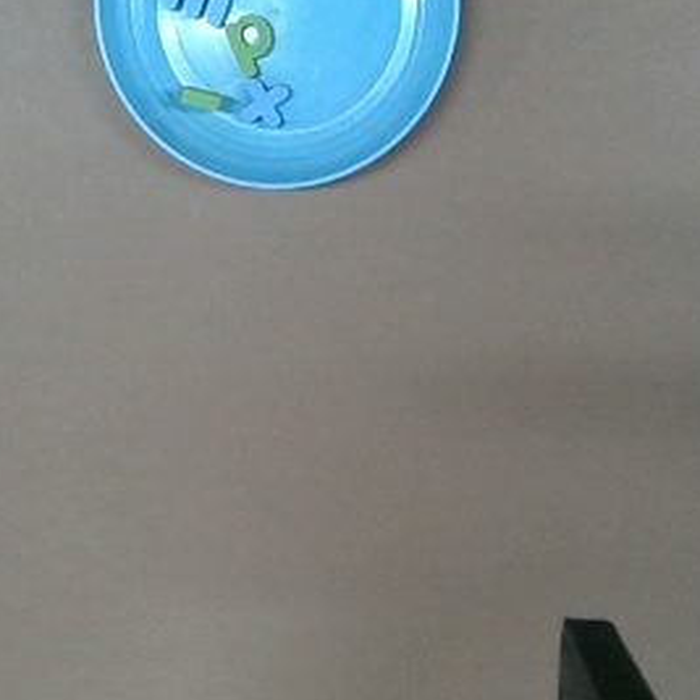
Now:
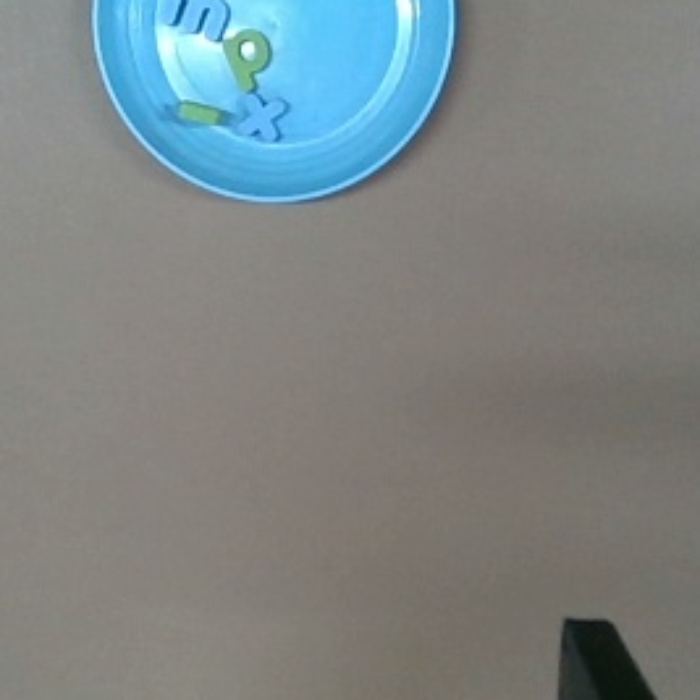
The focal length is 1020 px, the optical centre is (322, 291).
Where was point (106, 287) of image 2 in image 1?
[107, 274]
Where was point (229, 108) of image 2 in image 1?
[231, 94]
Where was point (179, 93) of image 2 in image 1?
[181, 78]
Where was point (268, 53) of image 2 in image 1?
[271, 38]
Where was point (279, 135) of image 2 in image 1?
[282, 121]
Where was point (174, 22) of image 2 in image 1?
[176, 6]
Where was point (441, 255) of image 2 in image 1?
[445, 243]
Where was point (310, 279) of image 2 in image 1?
[313, 267]
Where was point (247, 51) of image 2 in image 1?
[250, 36]
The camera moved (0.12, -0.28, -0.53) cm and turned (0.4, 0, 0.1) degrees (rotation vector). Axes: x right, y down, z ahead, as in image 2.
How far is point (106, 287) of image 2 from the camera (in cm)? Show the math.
Same point in image 1: (107, 274)
Lens distortion: small
Corrected for the turn = (107, 274) rotated by (-0.4, 0, -0.1) degrees = (107, 281)
Disparity in y = 281 − 287 = -6 px, too small to triangulate
Depth ≈ 60.6 cm
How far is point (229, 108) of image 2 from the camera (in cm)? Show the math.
Same point in image 1: (231, 94)
Lens distortion: small
Corrected for the turn = (231, 94) rotated by (-0.4, 0, -0.1) degrees = (231, 102)
Disparity in y = 102 − 108 = -6 px, too small to triangulate
Depth ≈ 58.1 cm
